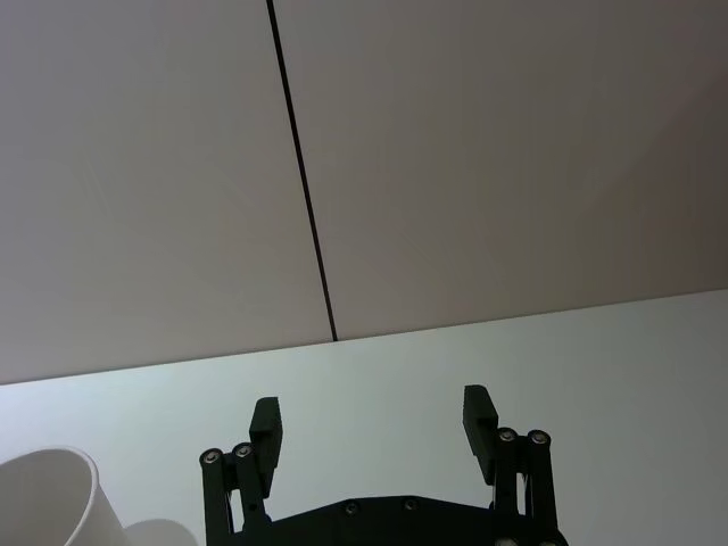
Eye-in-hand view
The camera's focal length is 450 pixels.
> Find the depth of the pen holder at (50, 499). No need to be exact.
Looking through the camera, the pen holder at (50, 499) is about 26 centimetres away.
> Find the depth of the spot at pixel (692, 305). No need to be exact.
Looking through the camera, the spot at pixel (692, 305) is about 46 centimetres away.
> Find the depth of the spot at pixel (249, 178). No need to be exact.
Looking through the camera, the spot at pixel (249, 178) is about 37 centimetres away.
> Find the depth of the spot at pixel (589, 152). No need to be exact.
Looking through the camera, the spot at pixel (589, 152) is about 37 centimetres away.
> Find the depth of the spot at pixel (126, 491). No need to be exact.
Looking through the camera, the spot at pixel (126, 491) is about 36 centimetres away.
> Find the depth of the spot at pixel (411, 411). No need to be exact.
Looking through the camera, the spot at pixel (411, 411) is about 40 centimetres away.
